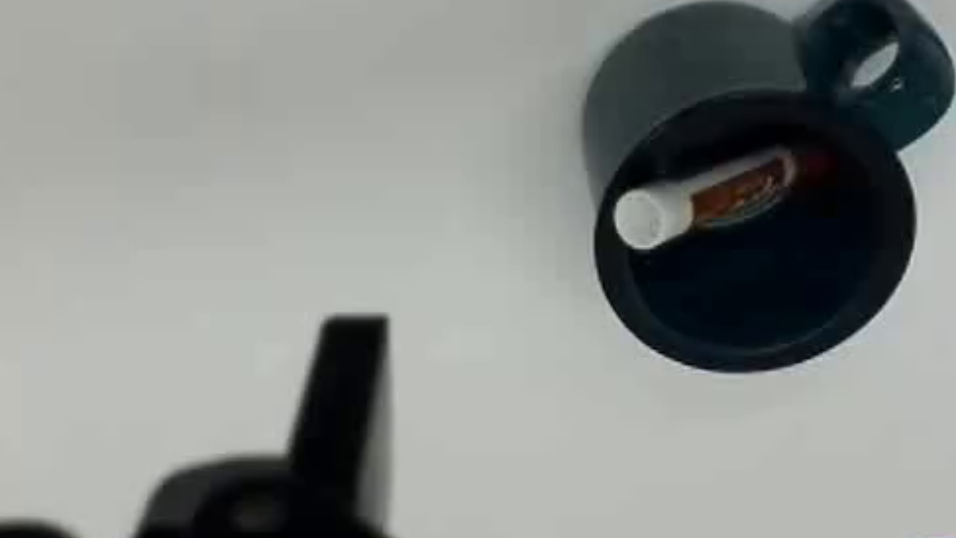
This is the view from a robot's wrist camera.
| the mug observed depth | 0.440 metres |
